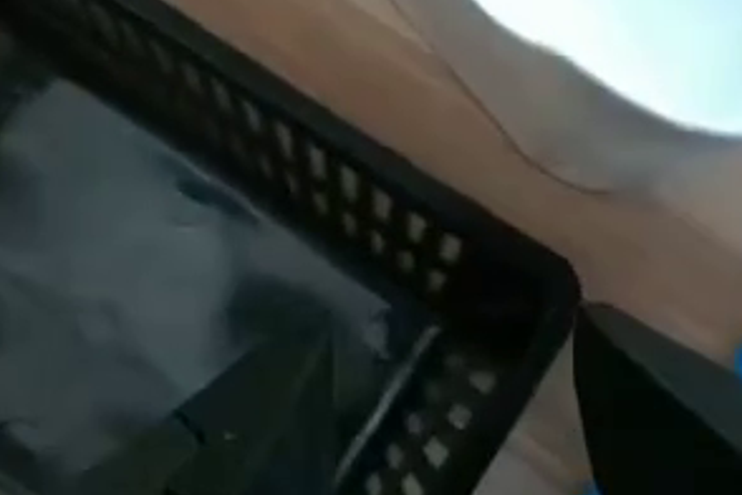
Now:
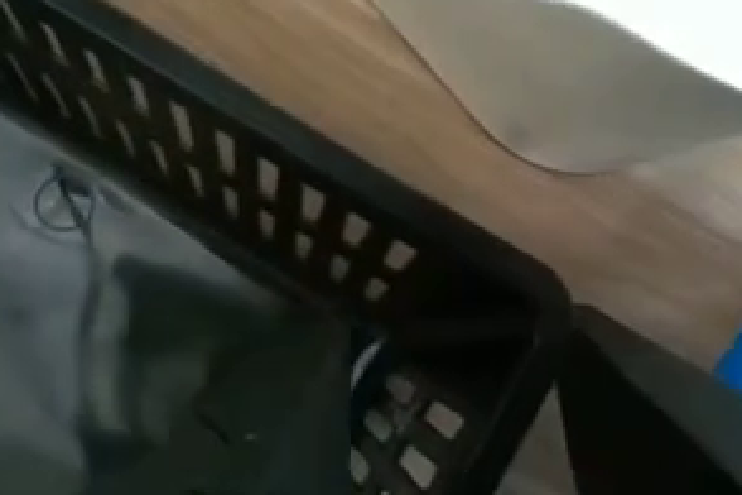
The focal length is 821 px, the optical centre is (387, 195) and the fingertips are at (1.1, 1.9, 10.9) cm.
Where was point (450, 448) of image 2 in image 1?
[483, 401]
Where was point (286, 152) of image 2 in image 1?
[359, 161]
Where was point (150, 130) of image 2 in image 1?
[259, 143]
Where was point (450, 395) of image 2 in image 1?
[487, 361]
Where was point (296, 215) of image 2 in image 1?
[371, 215]
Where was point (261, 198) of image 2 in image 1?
[344, 201]
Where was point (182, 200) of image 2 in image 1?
[284, 202]
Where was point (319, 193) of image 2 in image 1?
[387, 195]
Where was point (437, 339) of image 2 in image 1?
[480, 317]
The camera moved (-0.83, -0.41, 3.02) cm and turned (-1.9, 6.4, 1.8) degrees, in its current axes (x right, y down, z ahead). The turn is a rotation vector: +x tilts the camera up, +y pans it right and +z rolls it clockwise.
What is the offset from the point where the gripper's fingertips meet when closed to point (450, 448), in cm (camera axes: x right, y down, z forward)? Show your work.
Same point in image 1: (483, 401)
Lens distortion: small
With the camera's turn undone = (483, 401) rotated by (1.9, -6.4, -1.8) degrees = (396, 369)
Parallax in y = 369 - 448 = -79 px
Pixels from centre = 369 - 195 = 174 px
Depth = (focal length · move down - pixels from centre · move ahead) / parallax = (821 · (-0.41) - 174 · 3.02) / (-79) = (-336.61 - 525.48) / (-79) = -862.09 / (-79) = 10.9 cm
Right of the camera = (x - centre x) · depth / focal length = (450 - 387) · 10.9 / 821 = 0.8 cm
Down from the camera = (y - centre y) · depth / focal length = (448 - 195) · 10.9 / 821 = 3.4 cm
From the fingertips = (right, down, depth) - fingertips = (0.8, 3.4, 10.9) - (1.1, 1.9, 10.9) = (-0.3, 1.5, 0.0) cm
Between the fingers? maybe
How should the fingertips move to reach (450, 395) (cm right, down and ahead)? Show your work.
Same point in image 1: (487, 361)
Lens distortion: small
With the camera's turn undone = (487, 361) rotated by (1.9, -6.4, -1.8) degrees = (399, 330)
Parallax in y = 330 - 395 = -65 px
Pixels from centre = 330 - 195 = 135 px
Depth = (focal length · move down - pixels from centre · move ahead) / parallax = (821 · (-0.41) - 135 · 3.02) / (-65) = (-336.61 - 407.7) / (-65) = -744.31 / (-65) = 11.5 cm
Right of the camera = (x - centre x) · depth / focal length = (450 - 387) · 11.5 / 821 = 0.9 cm
Down from the camera = (y - centre y) · depth / focal length = (395 - 195) · 11.5 / 821 = 2.8 cm
From the fingertips = (right, down, depth) - fingertips = (0.9, 2.8, 11.5) - (1.1, 1.9, 10.9) = (-0.2, 0.9, 0.6) cm
Between the fingers? maybe
